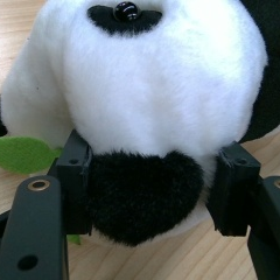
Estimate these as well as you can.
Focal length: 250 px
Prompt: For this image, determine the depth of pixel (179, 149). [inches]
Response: About 3.2 in.

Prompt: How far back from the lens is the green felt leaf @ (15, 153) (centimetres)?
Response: About 12.0 cm.

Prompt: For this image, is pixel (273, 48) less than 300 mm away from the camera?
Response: Yes.

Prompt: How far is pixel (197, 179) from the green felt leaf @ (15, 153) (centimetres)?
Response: About 8.8 cm.

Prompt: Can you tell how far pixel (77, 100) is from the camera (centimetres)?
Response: About 8.3 cm.

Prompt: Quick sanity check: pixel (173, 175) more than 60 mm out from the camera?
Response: Yes.

